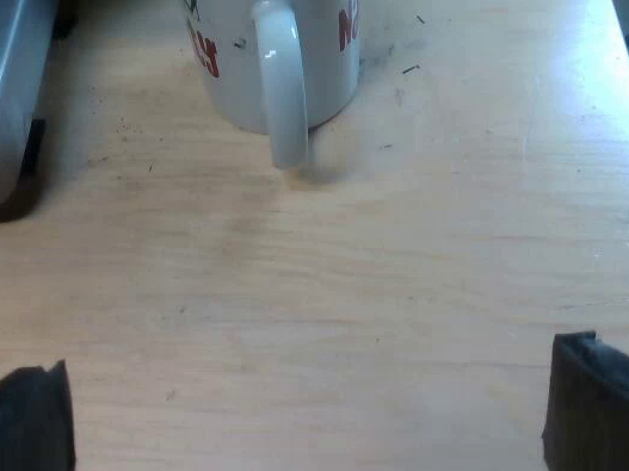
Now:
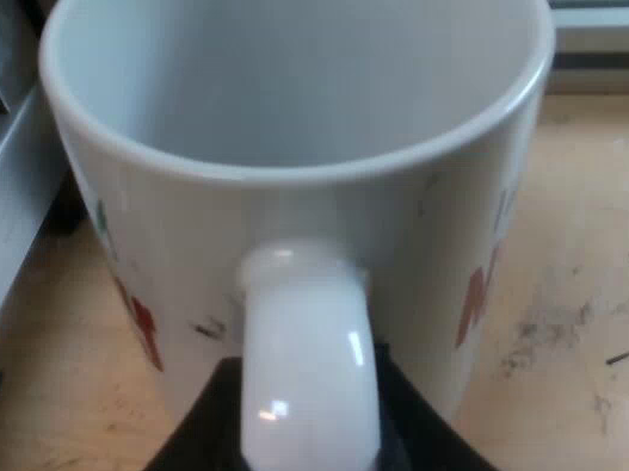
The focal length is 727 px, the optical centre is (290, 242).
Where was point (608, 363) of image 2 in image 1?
[403, 72]
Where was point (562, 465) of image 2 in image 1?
[378, 122]
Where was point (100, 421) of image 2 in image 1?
[116, 137]
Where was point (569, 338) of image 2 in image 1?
[383, 63]
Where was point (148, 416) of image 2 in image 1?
[145, 131]
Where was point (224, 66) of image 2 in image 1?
out of view
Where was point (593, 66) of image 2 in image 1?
out of view
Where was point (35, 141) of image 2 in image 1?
out of view
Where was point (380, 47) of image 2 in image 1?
out of view
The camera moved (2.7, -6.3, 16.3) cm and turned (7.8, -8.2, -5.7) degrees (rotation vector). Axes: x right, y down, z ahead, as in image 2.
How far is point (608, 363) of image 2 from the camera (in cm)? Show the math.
Match in image 1: (403, 72)
Lens distortion: small
With the camera's turn undone = (403, 72) rotated by (-7.8, 8.2, 5.7) degrees = (521, 187)
Disparity in y = 187 - 363 = -176 px
Pixels from centre = 187 - 242 = -55 px
Depth = (focal length * move down - pixels from centre * move ahead) / disparity = (727 * (-6.3) - (-55) * 16.3) / (-176) = (-4580.1 - (-896.5)) / (-176) = -3683.6 / (-176) = 20.9 cm
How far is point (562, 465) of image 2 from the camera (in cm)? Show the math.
Match in image 1: (378, 122)
Lens distortion: small
With the camera's turn undone = (378, 122) rotated by (-7.8, 8.2, 5.7) degrees = (491, 235)
Disparity in y = 235 - 465 = -230 px
Pixels from centre = 235 - 242 = -7 px
Depth = (focal length * move down - pixels from centre * move ahead) / disparity = (727 * (-6.3) - (-7) * 16.3) / (-230) = (-4580.1 - (-114.1)) / (-230) = -4466 / (-230) = 19.4 cm
